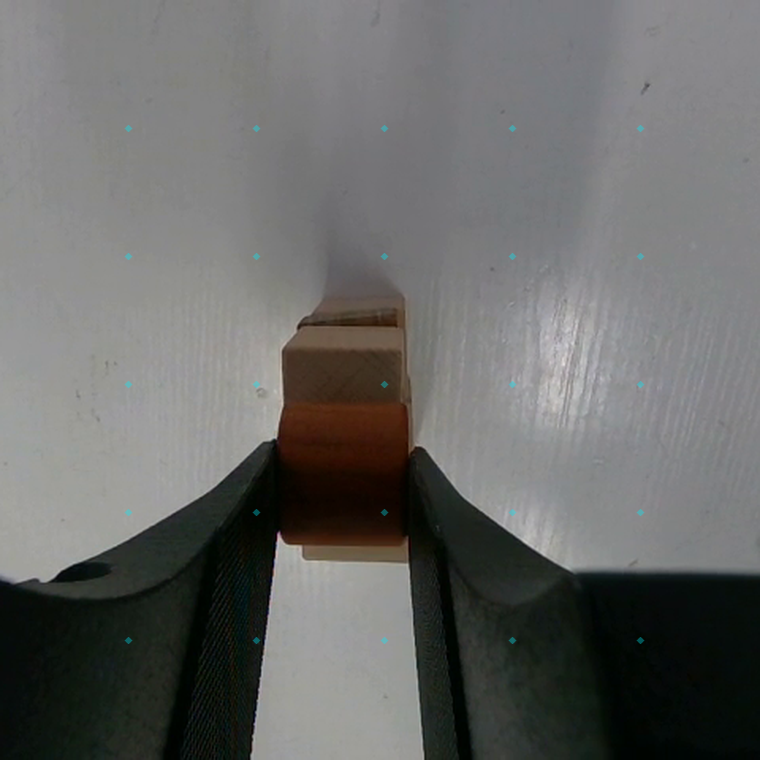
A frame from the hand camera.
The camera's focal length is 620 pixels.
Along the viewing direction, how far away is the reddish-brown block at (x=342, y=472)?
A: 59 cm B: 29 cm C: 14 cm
C
